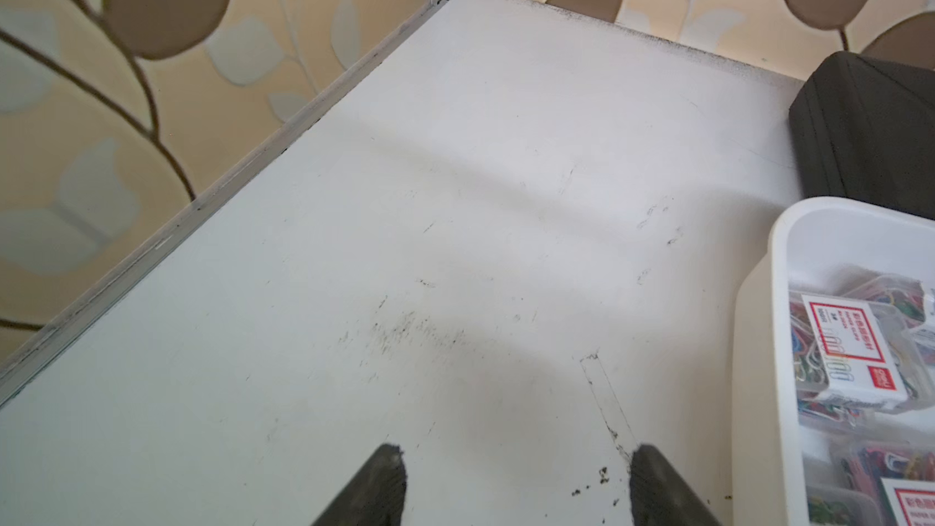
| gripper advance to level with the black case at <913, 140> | 20.5 centimeters. |
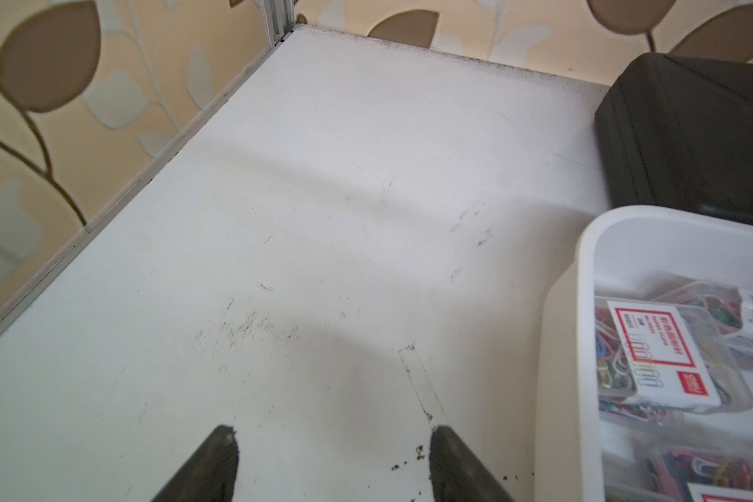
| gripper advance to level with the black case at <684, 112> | 19.7 centimeters. |
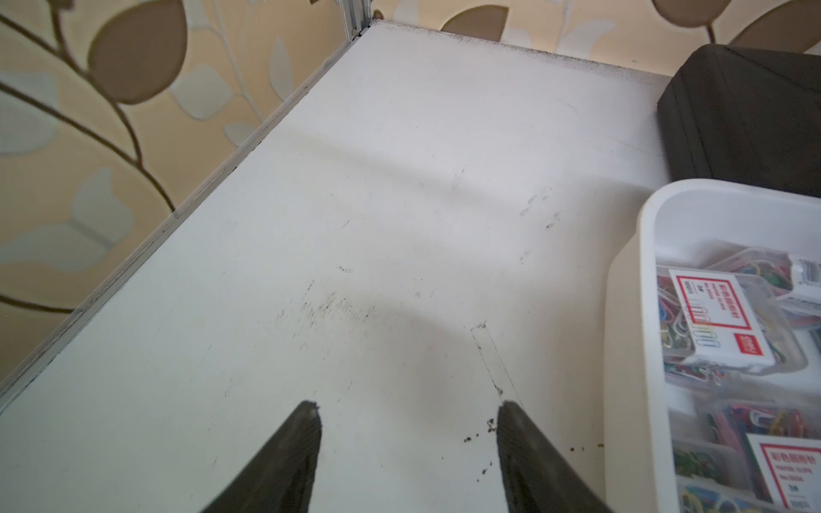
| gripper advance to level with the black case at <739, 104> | 19.3 centimeters. |
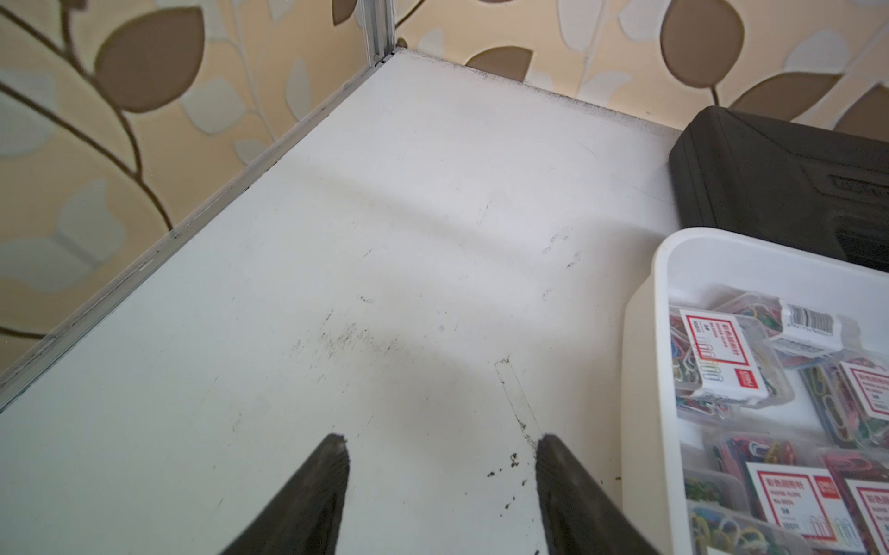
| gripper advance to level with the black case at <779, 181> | 20.4 centimeters. |
